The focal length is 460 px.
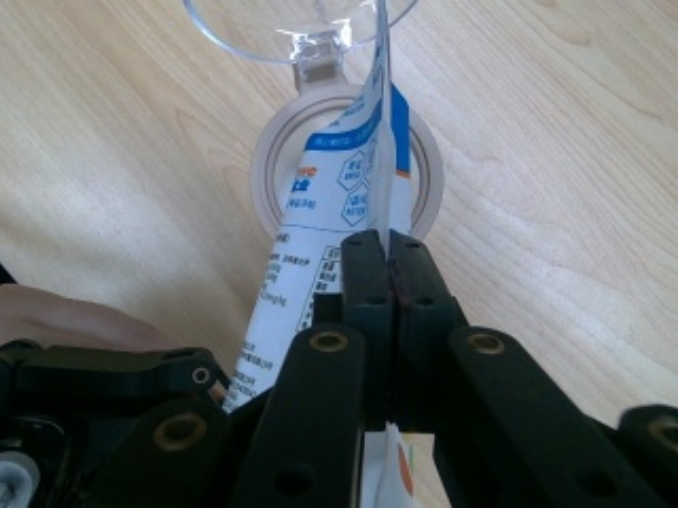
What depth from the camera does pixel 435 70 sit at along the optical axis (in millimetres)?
285

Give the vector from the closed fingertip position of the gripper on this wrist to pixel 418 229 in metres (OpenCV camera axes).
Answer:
(0.023, -0.019, 0.076)

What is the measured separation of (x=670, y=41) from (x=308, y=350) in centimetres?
34.0

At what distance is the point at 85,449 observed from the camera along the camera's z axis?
110mm

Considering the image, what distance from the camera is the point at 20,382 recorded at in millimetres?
104

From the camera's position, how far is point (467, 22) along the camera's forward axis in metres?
0.287

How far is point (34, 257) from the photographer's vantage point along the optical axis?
0.273 metres

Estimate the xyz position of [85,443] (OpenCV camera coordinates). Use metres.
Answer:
(-0.061, 0.046, 0.110)

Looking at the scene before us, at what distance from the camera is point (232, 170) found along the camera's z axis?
279 millimetres

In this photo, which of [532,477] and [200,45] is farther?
[200,45]

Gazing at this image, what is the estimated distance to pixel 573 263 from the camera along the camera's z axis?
28.1 centimetres

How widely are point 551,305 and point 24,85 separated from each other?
1.143 ft

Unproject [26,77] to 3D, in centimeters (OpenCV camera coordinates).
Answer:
(-19.0, -10.8, 27.8)

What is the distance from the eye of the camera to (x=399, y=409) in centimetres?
8.7

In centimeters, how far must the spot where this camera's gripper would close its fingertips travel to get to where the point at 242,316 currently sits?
17.8

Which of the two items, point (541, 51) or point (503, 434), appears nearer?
point (503, 434)

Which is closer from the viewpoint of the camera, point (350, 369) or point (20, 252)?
point (350, 369)

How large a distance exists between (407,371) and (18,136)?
0.297 metres

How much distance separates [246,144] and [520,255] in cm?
18.0

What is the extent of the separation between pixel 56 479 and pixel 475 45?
0.979ft

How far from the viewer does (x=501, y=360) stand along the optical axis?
0.071m

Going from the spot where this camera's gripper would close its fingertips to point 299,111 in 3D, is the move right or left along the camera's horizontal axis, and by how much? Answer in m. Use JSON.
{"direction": "left", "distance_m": 0.025}

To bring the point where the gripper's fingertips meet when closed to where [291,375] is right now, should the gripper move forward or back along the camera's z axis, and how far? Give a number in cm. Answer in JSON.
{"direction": "back", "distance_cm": 4.5}

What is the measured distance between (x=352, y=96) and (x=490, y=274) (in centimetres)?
14.8

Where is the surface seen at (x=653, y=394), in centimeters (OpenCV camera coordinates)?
(19.2, 8.6, 27.8)
